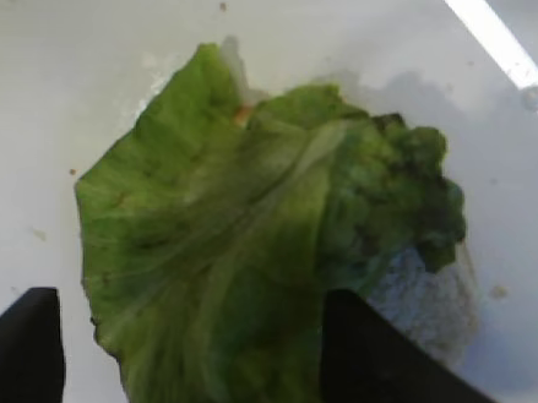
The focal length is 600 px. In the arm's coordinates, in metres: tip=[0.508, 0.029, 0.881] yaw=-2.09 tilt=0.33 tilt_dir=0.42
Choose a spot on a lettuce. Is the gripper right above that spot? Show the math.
Lettuce: pixel (223, 222)
Going straight down, the gripper lands at: (201, 321)
Error right in the picture ≈ 0.002 m
Error up in the picture ≈ 0.017 m
Picture right, in the arm's axes = (cos(yaw), sin(yaw)) = (cos(-2.09), sin(-2.09)) = (-0.496, -0.868)
Picture up, in the arm's axes = (-sin(yaw), cos(yaw)) = (0.868, -0.496)
Move = error right * picture right + error up * picture up = 0.002 * (-0.496, -0.868) + 0.017 * (0.868, -0.496) = (0.014, -0.010) m
Target = tip + move = (0.508, 0.029) + (0.014, -0.010) = (0.522, 0.019) m
Length of the move = sqrt(0.014^2 + (-0.010)^2) = 0.017 m
Lined up (within 0.02 m)? 0.017 < 0.02, so yes
